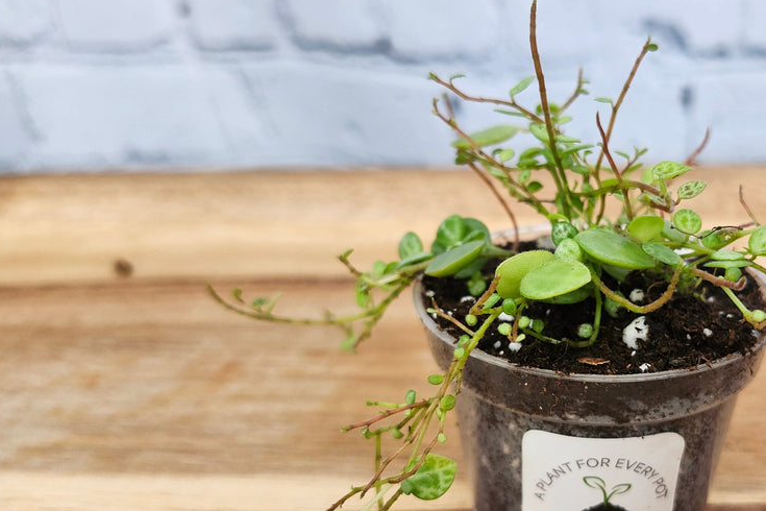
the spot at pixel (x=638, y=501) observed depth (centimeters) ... 20.1
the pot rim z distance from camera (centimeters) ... 18.1
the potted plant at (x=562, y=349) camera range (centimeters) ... 19.0
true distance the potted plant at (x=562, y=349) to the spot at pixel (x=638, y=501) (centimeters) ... 3.4
